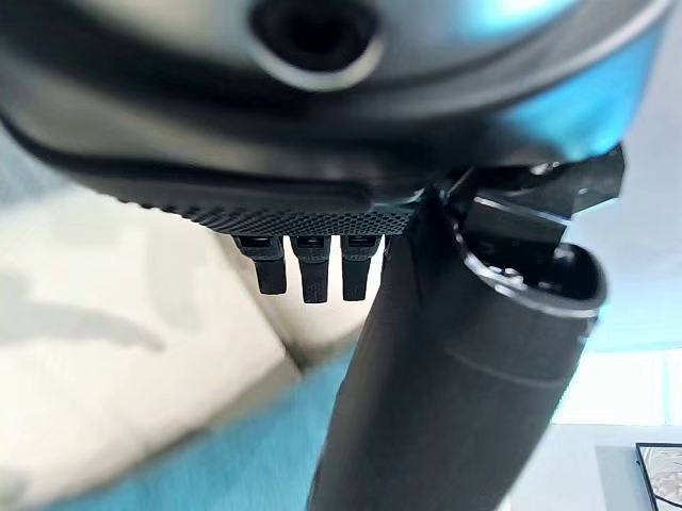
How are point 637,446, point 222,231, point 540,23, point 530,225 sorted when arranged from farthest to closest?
point 637,446 → point 222,231 → point 530,225 → point 540,23

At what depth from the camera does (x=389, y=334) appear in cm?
7.4

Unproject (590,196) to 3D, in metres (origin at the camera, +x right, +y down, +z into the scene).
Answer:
(0.048, -0.015, 0.066)

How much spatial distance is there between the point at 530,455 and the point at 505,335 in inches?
1.29

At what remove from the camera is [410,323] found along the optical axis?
0.068m

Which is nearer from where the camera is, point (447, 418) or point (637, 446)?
point (447, 418)

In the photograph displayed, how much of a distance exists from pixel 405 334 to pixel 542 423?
3.3cm

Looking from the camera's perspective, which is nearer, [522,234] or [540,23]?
[540,23]

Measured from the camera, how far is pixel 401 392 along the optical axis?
0.238ft

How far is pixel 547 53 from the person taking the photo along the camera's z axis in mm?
43

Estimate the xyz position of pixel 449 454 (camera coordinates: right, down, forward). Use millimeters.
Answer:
(20, 40, 70)

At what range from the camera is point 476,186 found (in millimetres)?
63

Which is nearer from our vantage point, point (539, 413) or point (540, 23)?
point (540, 23)

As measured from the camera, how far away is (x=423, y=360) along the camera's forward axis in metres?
0.067

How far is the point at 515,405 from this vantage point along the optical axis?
63 mm

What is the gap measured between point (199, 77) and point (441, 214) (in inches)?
1.80

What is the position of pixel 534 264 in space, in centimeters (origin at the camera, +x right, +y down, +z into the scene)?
(3.7, -0.1, 6.8)

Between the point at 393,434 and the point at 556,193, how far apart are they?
0.063 metres

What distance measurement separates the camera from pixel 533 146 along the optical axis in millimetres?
54

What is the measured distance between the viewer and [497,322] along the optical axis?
57 millimetres

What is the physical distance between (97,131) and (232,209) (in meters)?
0.023

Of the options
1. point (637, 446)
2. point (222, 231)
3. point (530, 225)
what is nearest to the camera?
point (530, 225)
